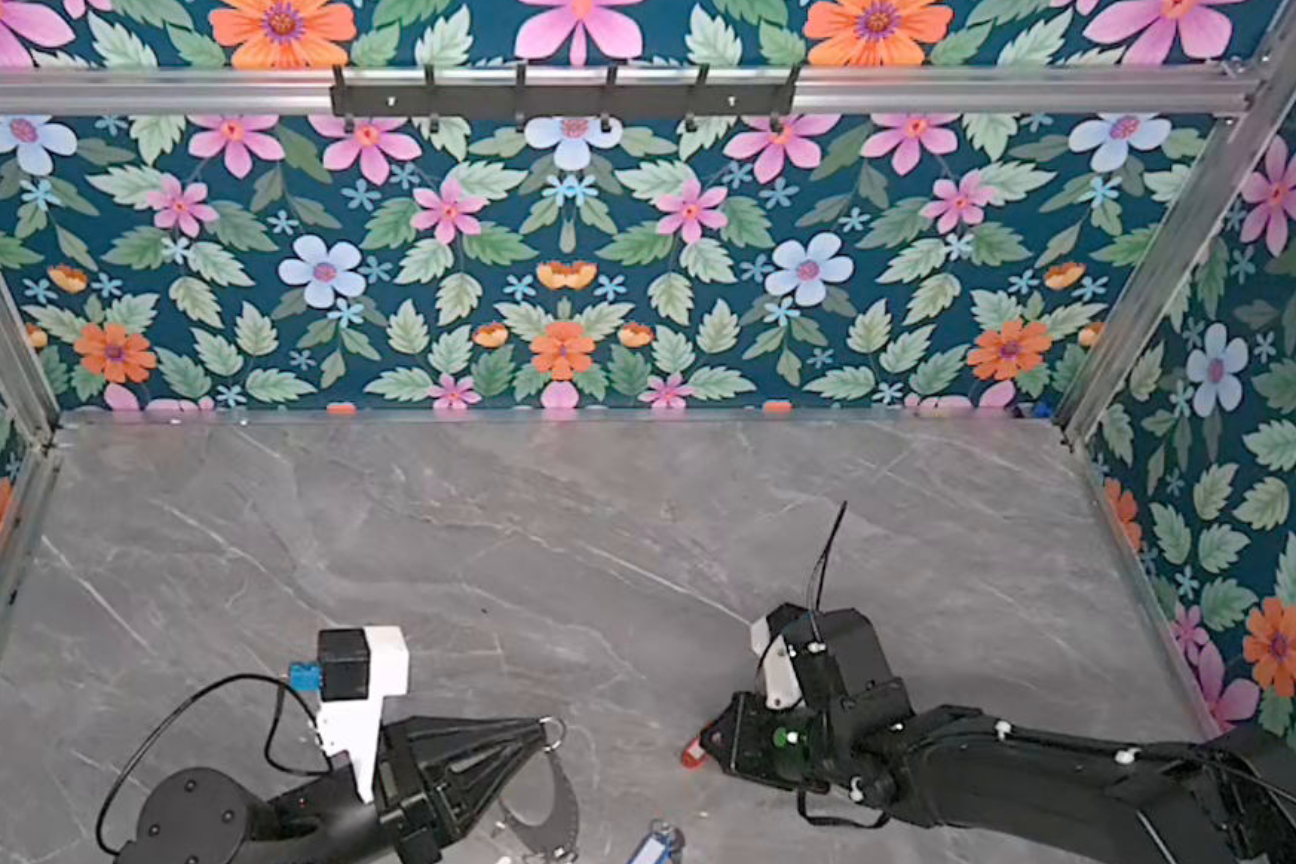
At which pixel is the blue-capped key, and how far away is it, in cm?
(650, 849), 91.5 cm
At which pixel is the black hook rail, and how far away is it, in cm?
(435, 101), 93.5 cm
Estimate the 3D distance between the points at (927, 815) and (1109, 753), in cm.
14.5
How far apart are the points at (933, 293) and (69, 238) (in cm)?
89.0
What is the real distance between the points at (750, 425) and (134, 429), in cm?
70.2
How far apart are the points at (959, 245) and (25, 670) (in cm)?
100.9
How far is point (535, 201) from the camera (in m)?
1.06
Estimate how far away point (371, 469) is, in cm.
119.2
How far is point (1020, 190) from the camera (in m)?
1.05
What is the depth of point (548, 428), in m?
1.23
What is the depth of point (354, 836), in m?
0.61
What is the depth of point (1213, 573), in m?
1.05
